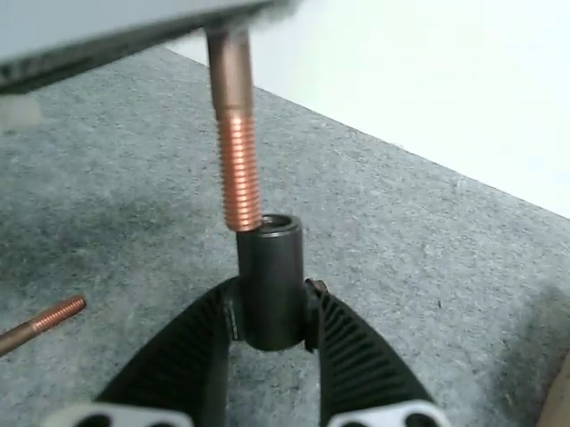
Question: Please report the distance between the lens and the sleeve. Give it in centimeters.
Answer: Roughly 11.2 cm.

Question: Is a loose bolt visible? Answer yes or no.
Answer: yes

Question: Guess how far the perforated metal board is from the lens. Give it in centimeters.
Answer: I can't find the perforated metal board in this picture.

